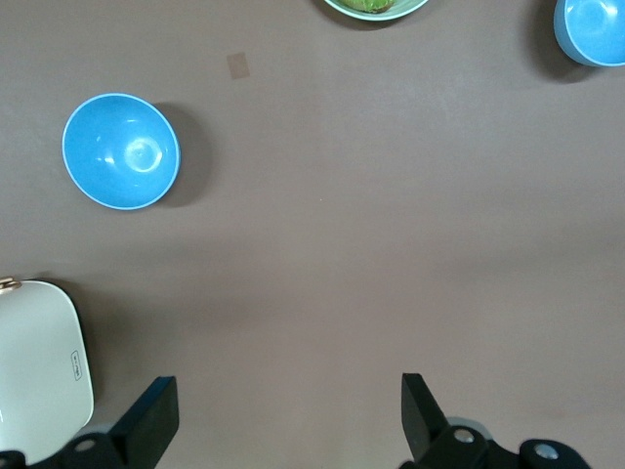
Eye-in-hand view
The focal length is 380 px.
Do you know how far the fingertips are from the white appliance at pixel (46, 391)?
From the fingertips, the distance to the white appliance at pixel (46, 391) comes to 43.7cm.

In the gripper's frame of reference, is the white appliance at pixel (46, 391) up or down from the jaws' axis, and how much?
The up/down offset of the white appliance at pixel (46, 391) from the tool axis, in gripper coordinates, is 14.4cm down.

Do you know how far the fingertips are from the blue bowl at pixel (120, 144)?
From the fingertips, the distance to the blue bowl at pixel (120, 144) comes to 43.4cm.

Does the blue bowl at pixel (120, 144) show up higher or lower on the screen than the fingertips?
The blue bowl at pixel (120, 144) is higher in the photo.

